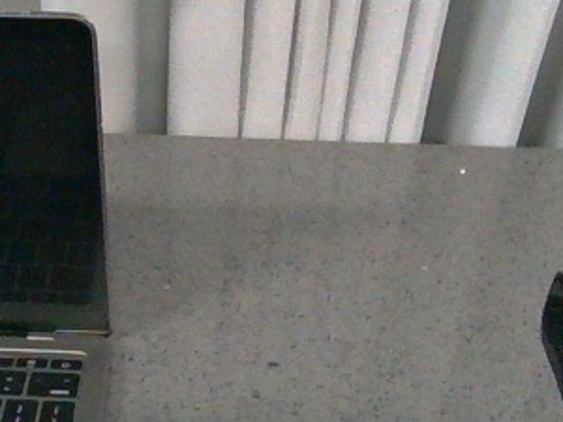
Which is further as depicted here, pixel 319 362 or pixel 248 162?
pixel 248 162

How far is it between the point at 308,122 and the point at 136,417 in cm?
30.9

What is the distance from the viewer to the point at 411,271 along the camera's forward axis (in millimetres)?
515

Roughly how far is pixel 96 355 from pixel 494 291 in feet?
0.836

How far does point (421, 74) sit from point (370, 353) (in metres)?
0.250

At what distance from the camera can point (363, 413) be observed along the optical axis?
0.417 m

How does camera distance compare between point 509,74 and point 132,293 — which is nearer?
point 132,293

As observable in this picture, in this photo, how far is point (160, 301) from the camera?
465 mm

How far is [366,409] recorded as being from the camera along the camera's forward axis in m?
0.419

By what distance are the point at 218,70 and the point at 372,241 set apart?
0.582ft

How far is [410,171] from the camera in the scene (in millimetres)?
610

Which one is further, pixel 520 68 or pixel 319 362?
pixel 520 68

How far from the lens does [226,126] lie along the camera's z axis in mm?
621

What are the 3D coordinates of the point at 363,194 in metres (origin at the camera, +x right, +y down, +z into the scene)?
(0.059, -0.014, 0.578)

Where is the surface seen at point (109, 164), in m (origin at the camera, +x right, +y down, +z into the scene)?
(-0.135, -0.037, 0.576)

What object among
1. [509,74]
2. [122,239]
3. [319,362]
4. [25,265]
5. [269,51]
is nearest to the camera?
[25,265]

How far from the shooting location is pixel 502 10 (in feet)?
1.944

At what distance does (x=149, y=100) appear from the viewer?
62.4 cm

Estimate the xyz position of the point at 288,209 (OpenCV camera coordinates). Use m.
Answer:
(0.003, -0.002, 0.555)

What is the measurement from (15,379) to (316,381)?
0.535 ft

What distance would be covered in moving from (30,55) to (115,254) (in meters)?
0.229

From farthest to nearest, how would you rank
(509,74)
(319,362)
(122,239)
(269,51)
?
(509,74) → (269,51) → (122,239) → (319,362)

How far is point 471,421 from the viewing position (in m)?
0.423
